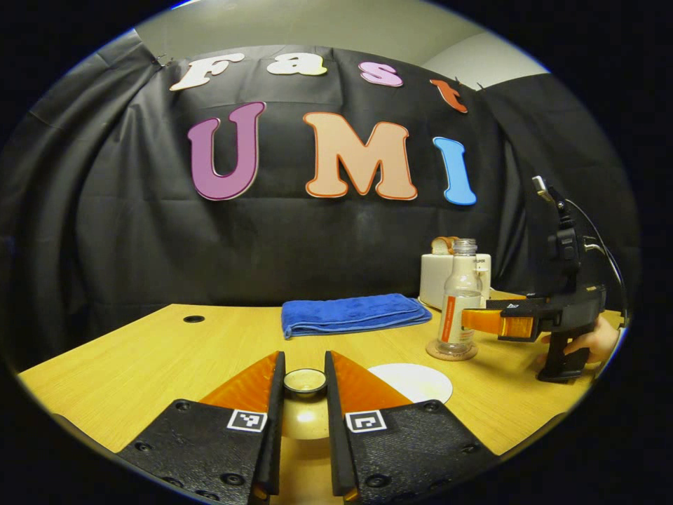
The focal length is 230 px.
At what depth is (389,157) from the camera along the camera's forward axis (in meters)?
0.619

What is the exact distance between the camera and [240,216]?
551 millimetres

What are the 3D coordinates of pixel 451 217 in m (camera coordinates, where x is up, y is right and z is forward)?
(0.129, 0.385, 0.667)

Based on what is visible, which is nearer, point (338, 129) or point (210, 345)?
point (210, 345)

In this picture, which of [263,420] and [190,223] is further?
[190,223]

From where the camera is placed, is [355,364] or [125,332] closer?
[355,364]

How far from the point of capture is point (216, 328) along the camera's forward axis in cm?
38.0

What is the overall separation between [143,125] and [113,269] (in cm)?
51.5

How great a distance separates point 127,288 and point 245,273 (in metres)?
0.347

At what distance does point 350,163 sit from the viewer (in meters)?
0.591

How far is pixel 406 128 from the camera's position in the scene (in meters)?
0.634

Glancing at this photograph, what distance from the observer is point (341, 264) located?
2.006 feet

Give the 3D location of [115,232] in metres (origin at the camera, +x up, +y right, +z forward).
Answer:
(0.065, -0.560, 0.362)

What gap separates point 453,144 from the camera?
0.651 metres

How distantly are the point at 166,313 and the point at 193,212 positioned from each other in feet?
1.044

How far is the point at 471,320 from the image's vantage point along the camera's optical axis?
234 mm

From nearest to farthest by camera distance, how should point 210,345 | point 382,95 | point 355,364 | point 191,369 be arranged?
point 355,364
point 191,369
point 210,345
point 382,95

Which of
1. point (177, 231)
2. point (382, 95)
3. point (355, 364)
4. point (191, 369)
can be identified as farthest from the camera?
point (382, 95)

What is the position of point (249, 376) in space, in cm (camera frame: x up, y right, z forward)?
(-8.0, -4.6, 10.1)

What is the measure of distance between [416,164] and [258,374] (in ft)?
2.408

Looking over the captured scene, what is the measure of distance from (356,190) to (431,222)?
26.3 cm

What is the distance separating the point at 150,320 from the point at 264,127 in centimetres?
65.8

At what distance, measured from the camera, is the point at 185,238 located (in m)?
0.512
